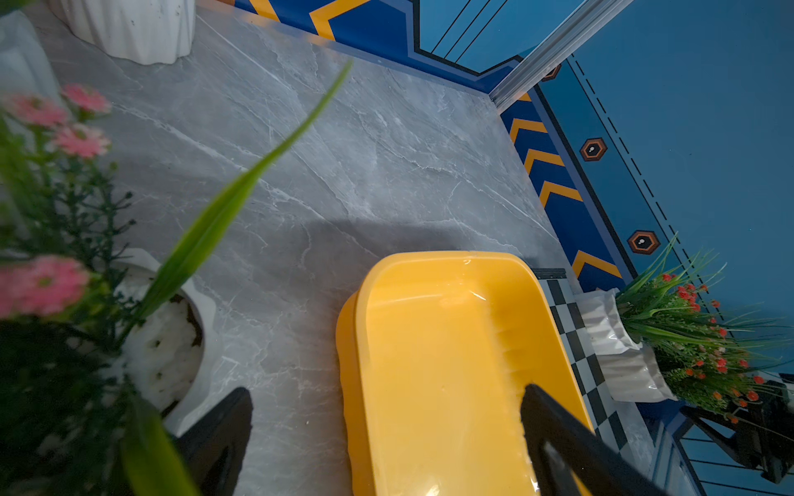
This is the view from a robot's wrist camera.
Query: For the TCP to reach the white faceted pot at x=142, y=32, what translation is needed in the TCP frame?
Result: 18.3 centimeters left, then 12.6 centimeters up, then 18.9 centimeters forward
